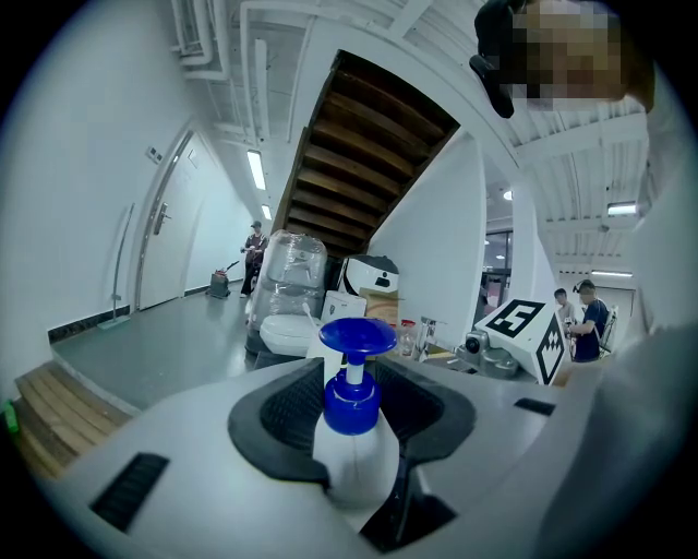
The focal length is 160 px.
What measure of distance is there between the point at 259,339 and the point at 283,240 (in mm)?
830

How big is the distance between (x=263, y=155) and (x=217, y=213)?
4.321ft

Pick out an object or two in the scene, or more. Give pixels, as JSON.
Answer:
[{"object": "soap dispenser", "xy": [350, 443]}]

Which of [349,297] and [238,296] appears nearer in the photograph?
[349,297]

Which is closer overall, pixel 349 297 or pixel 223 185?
pixel 349 297

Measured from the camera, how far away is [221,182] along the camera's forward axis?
2.20 m

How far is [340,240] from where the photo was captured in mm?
2529

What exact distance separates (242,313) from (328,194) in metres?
2.03

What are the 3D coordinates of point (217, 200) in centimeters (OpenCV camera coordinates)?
(-229.5, -138.7, 225.5)

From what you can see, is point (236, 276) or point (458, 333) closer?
point (458, 333)

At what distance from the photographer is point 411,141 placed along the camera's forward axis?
128.9 centimetres

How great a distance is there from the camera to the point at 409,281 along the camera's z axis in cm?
164.0

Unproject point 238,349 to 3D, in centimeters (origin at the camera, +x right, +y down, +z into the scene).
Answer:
(-97.8, 61.9, 122.8)

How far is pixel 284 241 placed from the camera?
1.30m

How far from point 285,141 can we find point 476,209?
7.556 ft

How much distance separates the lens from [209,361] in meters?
0.94

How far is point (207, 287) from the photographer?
2640 millimetres

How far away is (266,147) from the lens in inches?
80.03
